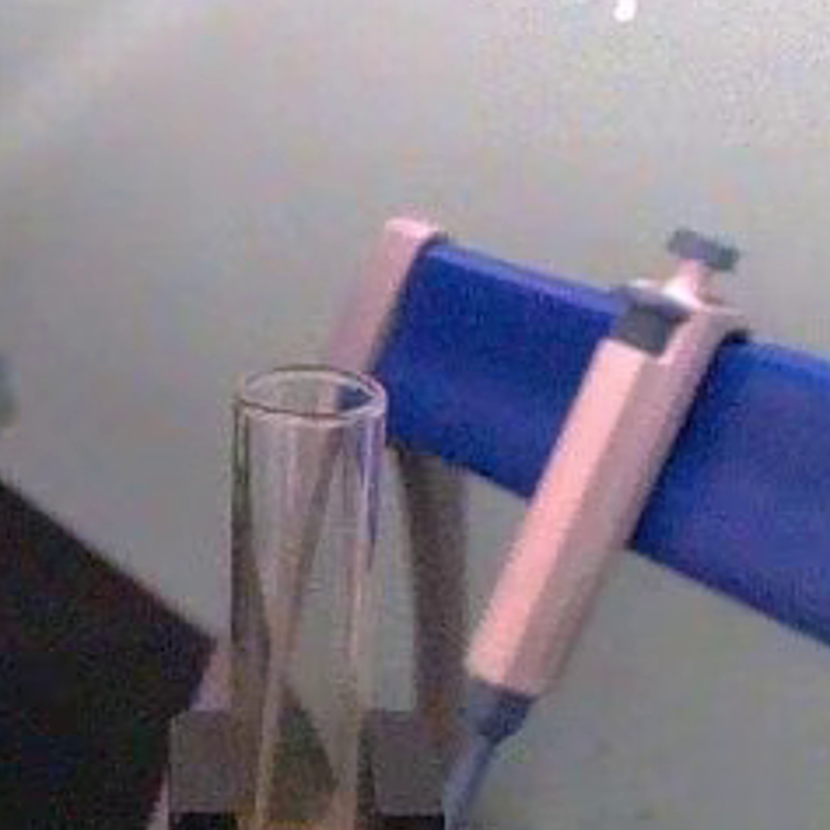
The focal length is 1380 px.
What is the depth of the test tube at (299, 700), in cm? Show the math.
Real span ≈ 1.3 cm
Endpoints: (232, 698), (362, 702)
Span in the image = √((362 - 232)² + (702 - 698)²) = 130 px
Depth = focal length × real span / span in the image = 1380 × 1.3 / 130 = 13.8 cm
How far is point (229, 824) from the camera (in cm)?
14.3
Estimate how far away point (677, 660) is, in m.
0.530
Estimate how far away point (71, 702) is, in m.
0.665
